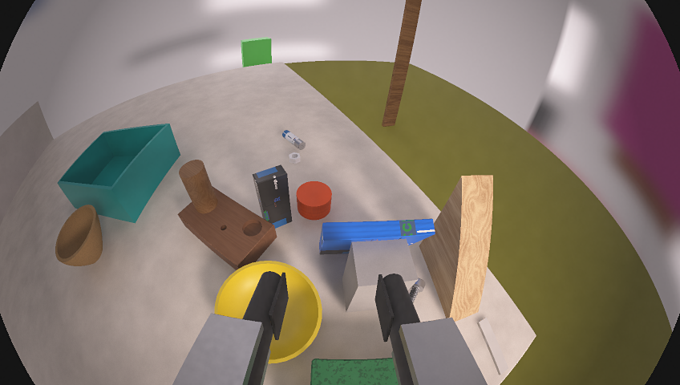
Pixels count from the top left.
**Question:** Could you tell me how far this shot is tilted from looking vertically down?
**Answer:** 45°

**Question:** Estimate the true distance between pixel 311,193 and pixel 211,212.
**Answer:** 12 cm

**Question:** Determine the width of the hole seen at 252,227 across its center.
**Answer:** 2 cm

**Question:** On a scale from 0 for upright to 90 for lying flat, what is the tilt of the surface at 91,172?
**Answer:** 0°

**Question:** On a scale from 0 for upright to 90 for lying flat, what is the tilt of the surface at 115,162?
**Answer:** 89°

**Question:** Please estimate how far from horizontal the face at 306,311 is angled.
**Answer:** 42°

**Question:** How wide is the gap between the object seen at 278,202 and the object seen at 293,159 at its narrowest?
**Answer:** 9 cm

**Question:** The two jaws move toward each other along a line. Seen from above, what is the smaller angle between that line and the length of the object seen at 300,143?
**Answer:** 47°

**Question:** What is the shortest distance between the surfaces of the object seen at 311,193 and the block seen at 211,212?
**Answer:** 4 cm

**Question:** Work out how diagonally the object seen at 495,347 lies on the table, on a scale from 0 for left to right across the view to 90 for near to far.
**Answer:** 75°

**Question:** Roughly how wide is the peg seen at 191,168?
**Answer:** 3 cm

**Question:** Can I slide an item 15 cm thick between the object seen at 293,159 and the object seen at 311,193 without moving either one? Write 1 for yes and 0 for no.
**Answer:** 0

